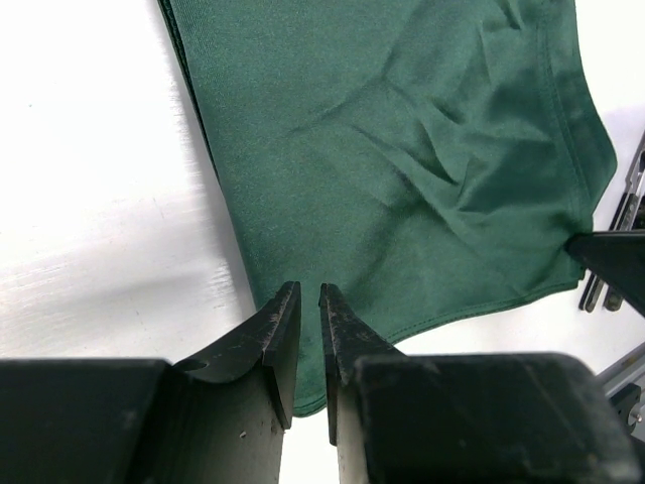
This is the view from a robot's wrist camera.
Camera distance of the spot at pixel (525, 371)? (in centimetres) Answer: Somewhere near 3.3 centimetres.
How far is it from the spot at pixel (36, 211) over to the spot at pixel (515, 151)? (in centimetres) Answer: Roughly 26.7 centimetres.
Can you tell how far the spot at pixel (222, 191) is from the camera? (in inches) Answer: It's 6.9 inches away.
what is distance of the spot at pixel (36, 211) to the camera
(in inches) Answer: Maybe 5.6 inches.
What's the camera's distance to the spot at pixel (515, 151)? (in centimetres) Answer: About 26.2 centimetres.
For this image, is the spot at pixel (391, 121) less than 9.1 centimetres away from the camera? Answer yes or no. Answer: No.
